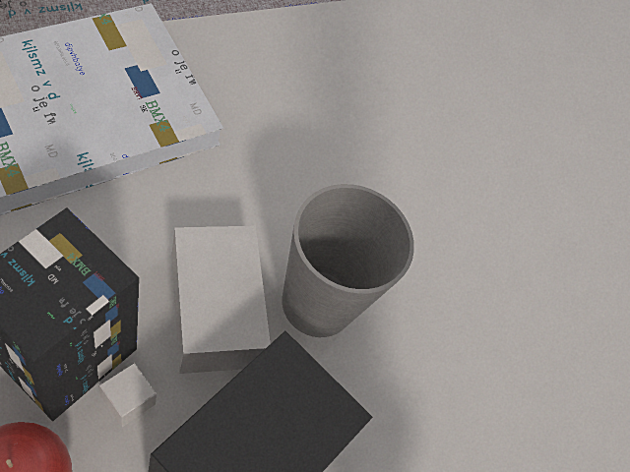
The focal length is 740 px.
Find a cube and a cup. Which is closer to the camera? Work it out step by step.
Cube: at (127, 394), depth: about 50.2 cm
Cup: at (345, 254), depth: about 58.3 cm
Compare the depths: 50.2 < 58.3
Closer: cube
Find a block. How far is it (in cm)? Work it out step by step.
Location: (218, 298)
Endpoints: (216, 227), (225, 370)
Size in pixels = sqrt((225 - 216)^2 + (370 - 227)^2) = 143 px
Actual size: about 10.7 cm
Distance = focal length * actual size / size in pixels = 740 * 10.7 / 143 = 55.4 cm
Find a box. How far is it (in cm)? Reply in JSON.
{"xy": [64, 312], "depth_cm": 41.9}
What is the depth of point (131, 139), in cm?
60.5
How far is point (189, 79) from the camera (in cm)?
64.8
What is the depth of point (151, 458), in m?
0.436
